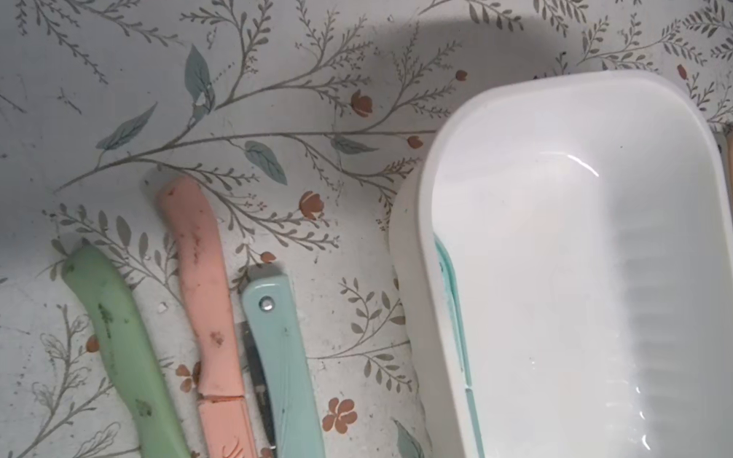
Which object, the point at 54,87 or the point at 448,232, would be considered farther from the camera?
the point at 448,232

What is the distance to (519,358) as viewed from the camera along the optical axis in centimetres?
25.3

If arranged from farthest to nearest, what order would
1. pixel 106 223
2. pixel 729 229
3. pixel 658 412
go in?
pixel 658 412 → pixel 729 229 → pixel 106 223

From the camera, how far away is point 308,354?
222 mm

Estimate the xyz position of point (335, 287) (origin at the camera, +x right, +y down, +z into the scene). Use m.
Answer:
(-0.014, 0.027, 0.231)

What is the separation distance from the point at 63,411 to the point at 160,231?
7.6 centimetres

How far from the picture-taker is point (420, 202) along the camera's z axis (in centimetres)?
17.8

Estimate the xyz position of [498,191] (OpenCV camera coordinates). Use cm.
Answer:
(7.1, -1.7, 26.0)

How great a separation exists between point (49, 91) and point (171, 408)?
4.94 inches

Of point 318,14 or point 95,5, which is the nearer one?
point 95,5

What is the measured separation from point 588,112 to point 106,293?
22.7 cm

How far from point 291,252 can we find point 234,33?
0.304 ft

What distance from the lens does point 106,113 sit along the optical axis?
21.1 cm

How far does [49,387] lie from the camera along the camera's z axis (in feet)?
0.630

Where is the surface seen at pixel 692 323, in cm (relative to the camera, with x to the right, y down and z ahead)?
(17.6, 4.8, 25.1)

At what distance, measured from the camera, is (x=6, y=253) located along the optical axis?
19.4cm

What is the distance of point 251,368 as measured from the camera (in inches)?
8.40

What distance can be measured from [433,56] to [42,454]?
239 mm

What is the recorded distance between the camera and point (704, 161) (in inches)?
9.07

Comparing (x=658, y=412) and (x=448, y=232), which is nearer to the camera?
(x=448, y=232)

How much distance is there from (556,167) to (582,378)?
113mm

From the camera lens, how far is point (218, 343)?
20.3 cm

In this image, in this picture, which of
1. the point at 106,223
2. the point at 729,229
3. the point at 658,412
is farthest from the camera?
the point at 658,412
